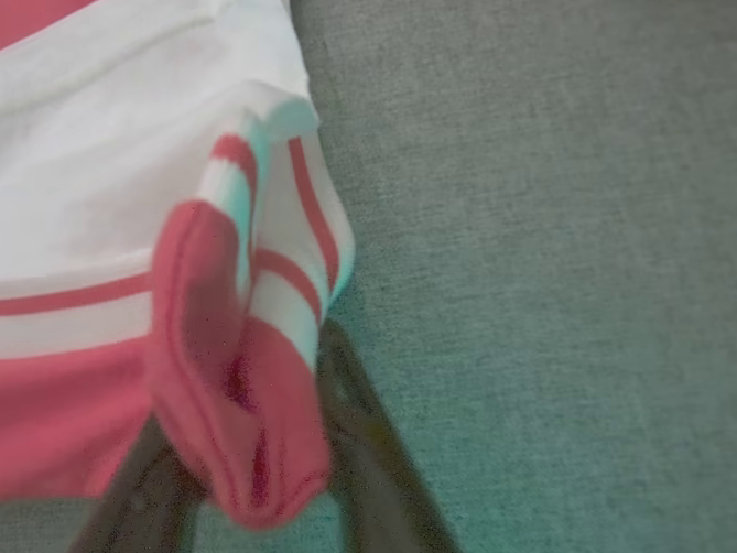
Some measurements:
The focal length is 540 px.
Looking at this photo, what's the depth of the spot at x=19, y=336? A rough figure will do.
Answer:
Looking through the camera, the spot at x=19, y=336 is about 11 cm away.
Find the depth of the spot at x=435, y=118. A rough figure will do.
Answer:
In this image, the depth of the spot at x=435, y=118 is roughly 15 cm.
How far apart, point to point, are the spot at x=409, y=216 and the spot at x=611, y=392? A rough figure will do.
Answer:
The real-world distance between the spot at x=409, y=216 and the spot at x=611, y=392 is approximately 6 cm.
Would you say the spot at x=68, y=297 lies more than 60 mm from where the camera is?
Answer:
Yep.
